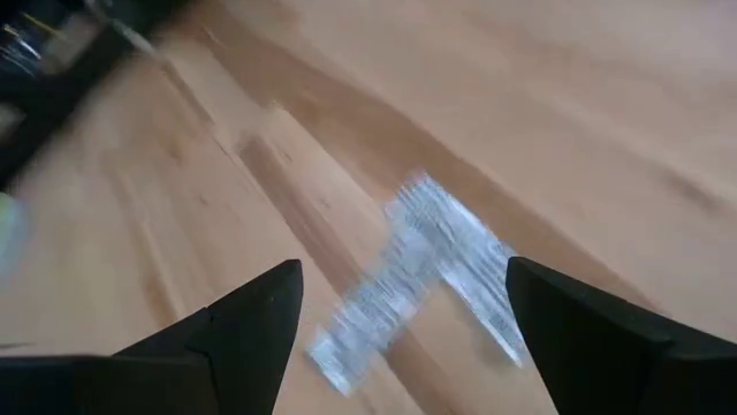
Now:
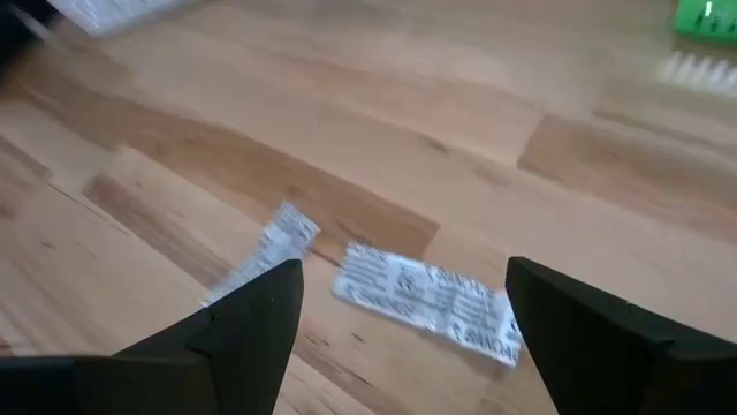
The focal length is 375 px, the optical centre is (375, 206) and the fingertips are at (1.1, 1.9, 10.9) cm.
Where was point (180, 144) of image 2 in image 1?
[332, 112]
